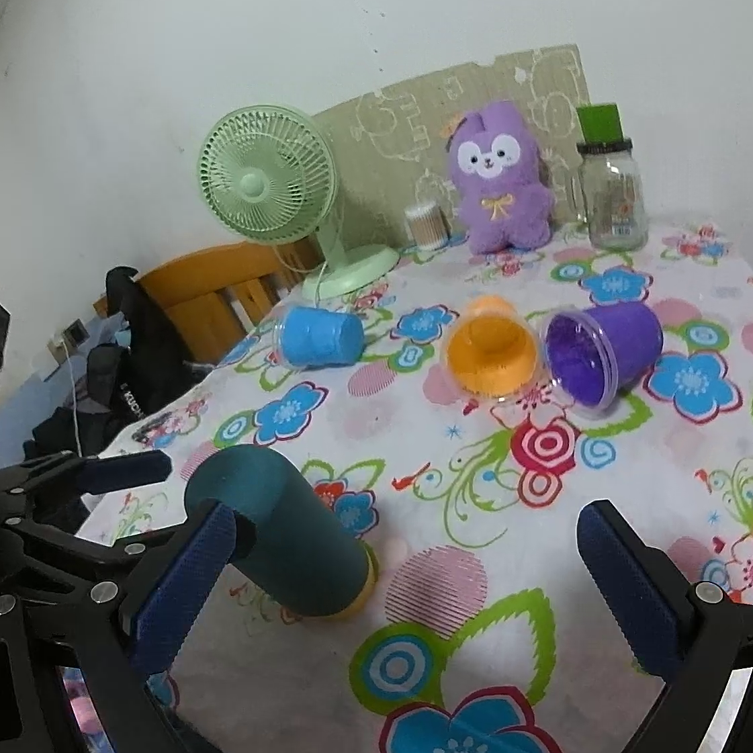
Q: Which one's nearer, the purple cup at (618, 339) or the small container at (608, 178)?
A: purple cup
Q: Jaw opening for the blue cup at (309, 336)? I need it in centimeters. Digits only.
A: 6.1
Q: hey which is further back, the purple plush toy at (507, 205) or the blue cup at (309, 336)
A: purple plush toy
